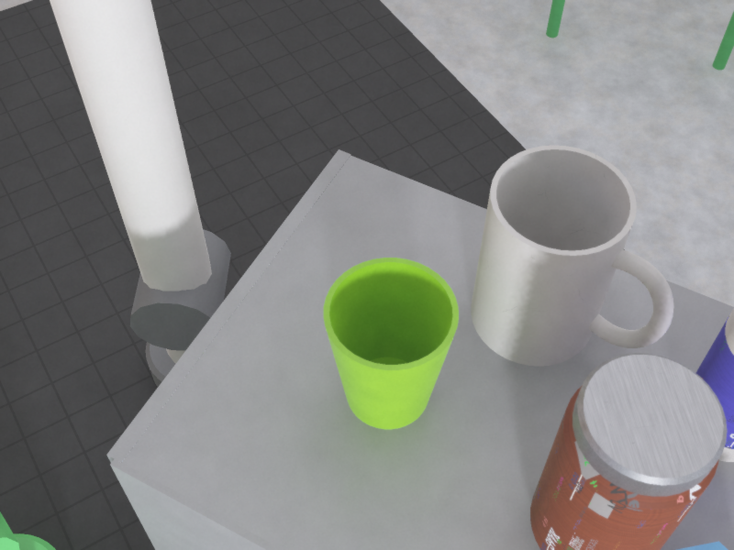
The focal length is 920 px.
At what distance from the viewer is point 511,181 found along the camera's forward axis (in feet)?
1.595

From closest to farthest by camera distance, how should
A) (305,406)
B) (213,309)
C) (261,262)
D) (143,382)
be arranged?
(305,406) → (261,262) → (213,309) → (143,382)

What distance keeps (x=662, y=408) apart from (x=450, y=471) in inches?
5.72

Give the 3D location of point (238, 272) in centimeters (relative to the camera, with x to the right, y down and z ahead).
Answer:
(-11.8, -0.2, 84.5)

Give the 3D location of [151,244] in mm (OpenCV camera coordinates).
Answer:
(-143, -20, 613)

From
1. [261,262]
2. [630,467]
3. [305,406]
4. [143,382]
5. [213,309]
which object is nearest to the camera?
[630,467]

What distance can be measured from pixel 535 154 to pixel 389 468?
0.594 feet

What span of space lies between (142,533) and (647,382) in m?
0.458

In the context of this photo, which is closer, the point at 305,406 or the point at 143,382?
the point at 305,406

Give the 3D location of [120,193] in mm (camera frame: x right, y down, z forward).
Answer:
(-155, -51, 579)

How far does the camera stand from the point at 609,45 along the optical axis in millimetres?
2124

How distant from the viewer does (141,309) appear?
658 mm

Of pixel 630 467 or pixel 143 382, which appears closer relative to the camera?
pixel 630 467

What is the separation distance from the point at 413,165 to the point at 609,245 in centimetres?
49.7

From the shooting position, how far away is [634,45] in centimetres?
212.4

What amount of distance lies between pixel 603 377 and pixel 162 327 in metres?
0.387

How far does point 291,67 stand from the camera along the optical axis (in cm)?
100.9

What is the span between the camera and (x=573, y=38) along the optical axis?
2.139m

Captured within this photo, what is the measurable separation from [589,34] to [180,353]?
5.532 feet

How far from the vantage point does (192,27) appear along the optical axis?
104.8cm

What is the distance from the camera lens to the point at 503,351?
0.521m

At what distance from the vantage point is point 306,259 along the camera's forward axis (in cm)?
56.5
